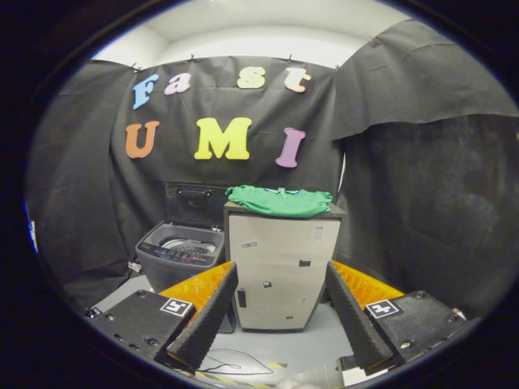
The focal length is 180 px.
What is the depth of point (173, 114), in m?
0.881
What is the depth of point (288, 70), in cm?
92.9
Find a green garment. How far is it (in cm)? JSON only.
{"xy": [281, 201], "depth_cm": 57.7}
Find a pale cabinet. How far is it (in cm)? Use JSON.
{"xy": [281, 270], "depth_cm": 55.5}
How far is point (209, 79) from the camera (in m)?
0.850
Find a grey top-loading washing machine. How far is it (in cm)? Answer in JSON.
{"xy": [179, 257], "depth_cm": 51.8}
